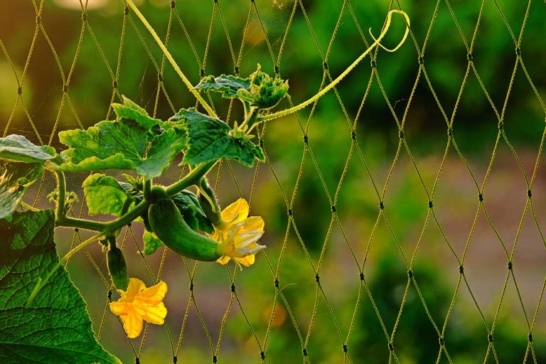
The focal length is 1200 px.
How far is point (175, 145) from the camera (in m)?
0.672
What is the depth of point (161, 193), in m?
0.708
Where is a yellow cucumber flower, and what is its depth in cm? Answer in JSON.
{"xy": [239, 234], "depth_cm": 70.9}
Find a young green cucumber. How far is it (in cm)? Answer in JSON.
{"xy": [180, 233], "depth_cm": 69.7}
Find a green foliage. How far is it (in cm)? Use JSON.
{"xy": [121, 148], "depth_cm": 70.0}
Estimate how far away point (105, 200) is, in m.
0.752
